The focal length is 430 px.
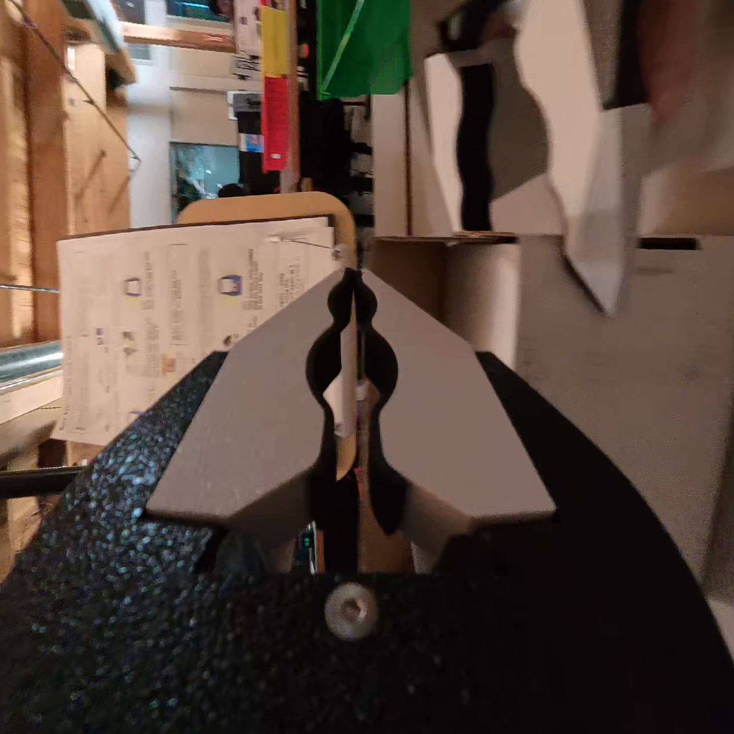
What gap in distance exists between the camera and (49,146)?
4.525 metres

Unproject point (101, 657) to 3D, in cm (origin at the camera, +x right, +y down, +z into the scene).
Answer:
(-2.9, 3.1, 4.9)

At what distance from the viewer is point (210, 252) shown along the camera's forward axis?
1.656 ft

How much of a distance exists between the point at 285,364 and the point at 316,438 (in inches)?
0.88

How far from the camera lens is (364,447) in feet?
2.297

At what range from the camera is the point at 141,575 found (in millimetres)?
60

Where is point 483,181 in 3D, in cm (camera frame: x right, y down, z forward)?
(4.9, -8.1, 17.7)

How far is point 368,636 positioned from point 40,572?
4.4cm

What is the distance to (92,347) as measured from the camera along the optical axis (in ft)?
1.937

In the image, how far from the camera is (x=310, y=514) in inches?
2.98

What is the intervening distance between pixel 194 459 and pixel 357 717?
0.143 feet

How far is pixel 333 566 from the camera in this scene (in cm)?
187.3

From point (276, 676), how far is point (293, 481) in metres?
0.027

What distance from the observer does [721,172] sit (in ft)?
0.558

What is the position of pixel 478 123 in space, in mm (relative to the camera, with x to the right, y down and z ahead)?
(45, -100, 165)

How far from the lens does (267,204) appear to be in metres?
0.482
